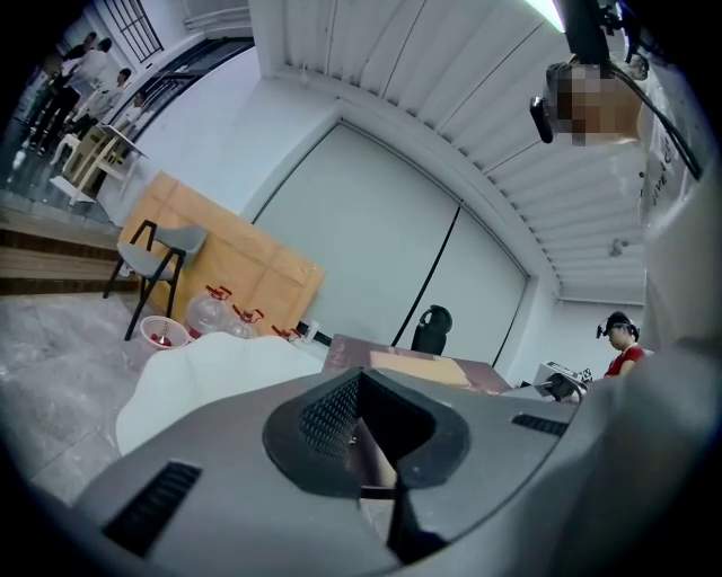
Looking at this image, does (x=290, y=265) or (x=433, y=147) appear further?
(x=433, y=147)

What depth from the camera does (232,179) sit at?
42.18 inches

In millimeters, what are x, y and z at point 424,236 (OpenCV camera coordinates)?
(657, -506, 1632)

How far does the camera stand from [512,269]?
1954mm

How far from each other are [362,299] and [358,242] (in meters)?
0.506

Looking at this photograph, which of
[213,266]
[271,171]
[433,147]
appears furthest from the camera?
[433,147]

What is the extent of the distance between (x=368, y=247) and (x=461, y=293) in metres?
1.165

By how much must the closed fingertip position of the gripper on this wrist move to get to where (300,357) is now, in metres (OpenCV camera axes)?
(-0.261, 0.254, 0.558)

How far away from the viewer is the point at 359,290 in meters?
1.489

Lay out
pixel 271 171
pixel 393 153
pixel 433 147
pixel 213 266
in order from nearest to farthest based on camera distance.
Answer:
1. pixel 213 266
2. pixel 271 171
3. pixel 433 147
4. pixel 393 153

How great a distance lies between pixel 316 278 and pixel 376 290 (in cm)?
57.3

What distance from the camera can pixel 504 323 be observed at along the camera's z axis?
1.914 metres

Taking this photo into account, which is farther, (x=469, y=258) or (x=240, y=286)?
(x=469, y=258)

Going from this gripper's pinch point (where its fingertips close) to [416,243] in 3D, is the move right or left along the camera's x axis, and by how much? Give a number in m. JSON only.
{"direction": "right", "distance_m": 0.553}

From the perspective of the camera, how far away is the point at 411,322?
1592mm

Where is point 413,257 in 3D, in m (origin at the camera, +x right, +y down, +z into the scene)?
(0.519, -0.275, 1.603)

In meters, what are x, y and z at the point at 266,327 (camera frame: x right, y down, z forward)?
(-0.571, 0.256, 0.948)

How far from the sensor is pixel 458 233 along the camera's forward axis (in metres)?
1.729

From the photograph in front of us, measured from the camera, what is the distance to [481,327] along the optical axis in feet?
5.894

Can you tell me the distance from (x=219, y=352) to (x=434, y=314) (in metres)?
1.150

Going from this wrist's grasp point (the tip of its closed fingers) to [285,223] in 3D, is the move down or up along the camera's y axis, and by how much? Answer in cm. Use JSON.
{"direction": "up", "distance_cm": 59.5}

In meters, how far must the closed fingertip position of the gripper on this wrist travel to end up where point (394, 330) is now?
1.529

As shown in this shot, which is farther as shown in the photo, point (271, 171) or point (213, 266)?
point (271, 171)

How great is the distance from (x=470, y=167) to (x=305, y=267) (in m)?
2.049

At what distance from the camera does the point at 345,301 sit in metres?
1.463

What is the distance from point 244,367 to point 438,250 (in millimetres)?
1822

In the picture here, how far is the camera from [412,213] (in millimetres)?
1608
